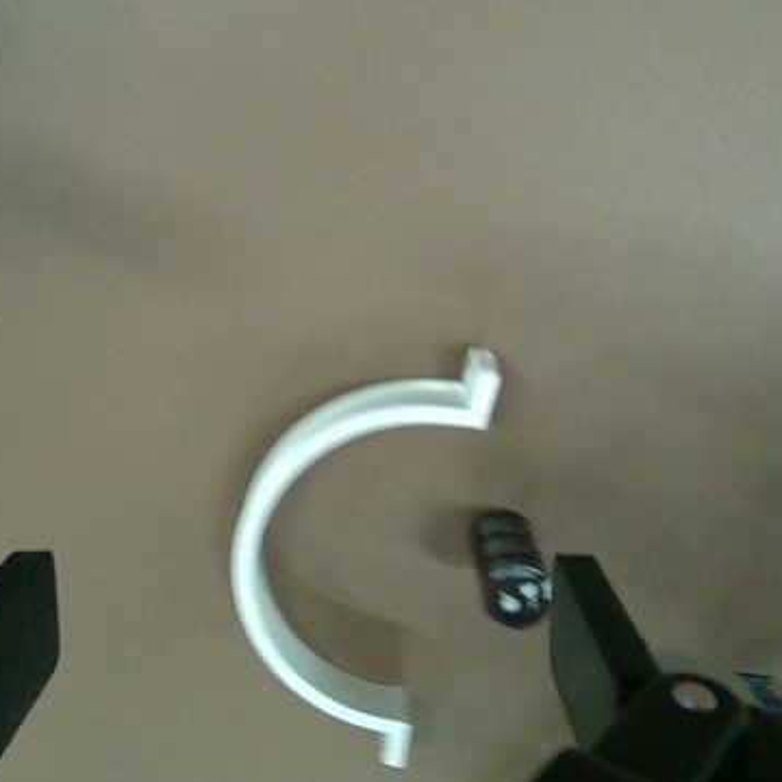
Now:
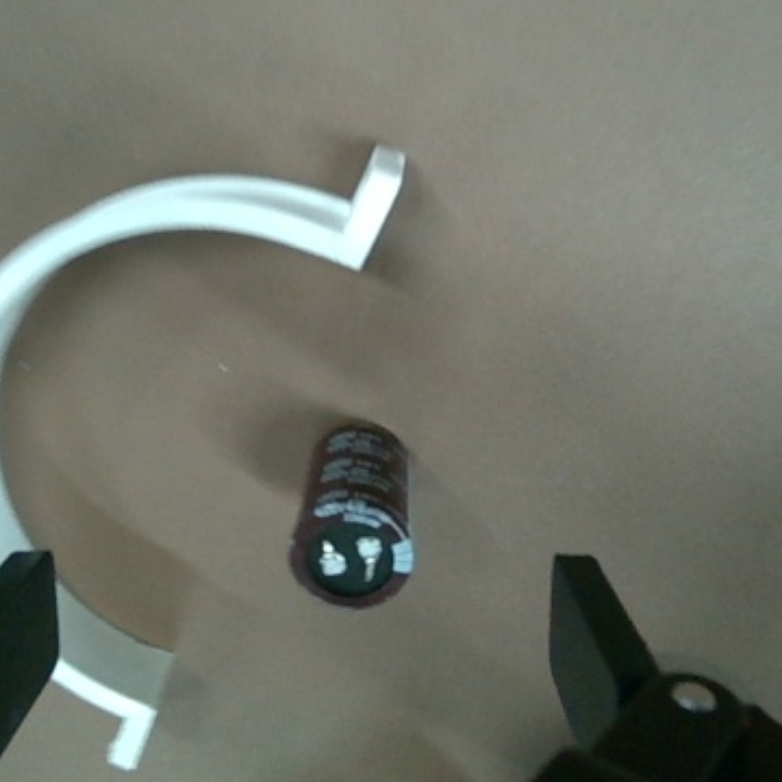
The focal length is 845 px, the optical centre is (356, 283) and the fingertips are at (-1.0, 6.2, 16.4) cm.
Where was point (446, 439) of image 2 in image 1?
[552, 509]
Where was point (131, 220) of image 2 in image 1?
[333, 433]
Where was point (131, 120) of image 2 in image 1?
[315, 366]
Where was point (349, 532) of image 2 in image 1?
[512, 582]
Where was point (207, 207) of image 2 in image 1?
[378, 413]
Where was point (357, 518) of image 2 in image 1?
[516, 573]
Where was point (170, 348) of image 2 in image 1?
[366, 495]
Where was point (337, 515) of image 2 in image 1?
[505, 575]
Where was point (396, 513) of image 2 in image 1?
[538, 565]
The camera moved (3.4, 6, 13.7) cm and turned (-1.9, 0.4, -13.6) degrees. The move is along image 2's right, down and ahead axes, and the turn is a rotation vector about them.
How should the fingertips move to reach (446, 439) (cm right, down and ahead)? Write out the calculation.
Match in image 1: (552, 509)
Lens distortion: small
Without the rotation = (552, 509) rotated by (1.9, -0.4, 13.6) degrees = (489, 518)
Parallax in y = 518 - 439 = 79 px
Pixels from centre = 518 - 283 = 235 px
Depth = (focal length * move down - pixels from centre * move ahead) / parallax = (845 * 6 - 235 * 13.7) / 79 = (5070 - 3219.5) / 79 = 1850.5 / 79 = 23.4 cm
Right of the camera = (x - centre x) * depth / focal length = (446 - 356) * 23.4 / 845 = 2.5 cm
Down from the camera = (y - centre y) * depth / focal length = (439 - 283) * 23.4 / 845 = 4.3 cm
Offset = (right, down, depth) - fingertips = (2.5, 4.3, 23.4) - (-1.0, 6.2, 16.4) = (3.5, -1.9, 7.0) cm
Between the fingers? no
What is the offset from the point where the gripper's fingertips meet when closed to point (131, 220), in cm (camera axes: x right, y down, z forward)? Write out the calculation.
Match in image 1: (333, 433)
Lens distortion: small
Without the rotation = (333, 433) rotated by (1.9, -0.4, 13.6) degrees = (296, 394)
Parallax in y = 394 - 220 = 174 px
Pixels from centre = 394 - 283 = 111 px
Depth = (focal length * move down - pixels from centre * move ahead) / parallax = (845 * 6 - 111 * 13.7) / 174 = (5070 - 1520.7) / 174 = 3549.3 / 174 = 20.4 cm
Right of the camera = (x - centre x) * depth / focal length = (131 - 356) * 20.4 / 845 = -5.4 cm
Down from the camera = (y - centre y) * depth / focal length = (220 - 283) * 20.4 / 845 = -1.5 cm
Offset = (right, down, depth) - fingertips = (-5.4, -1.5, 20.4) - (-1.0, 6.2, 16.4) = (-4.4, -7.7, 4.0) cm
Between the fingers? no
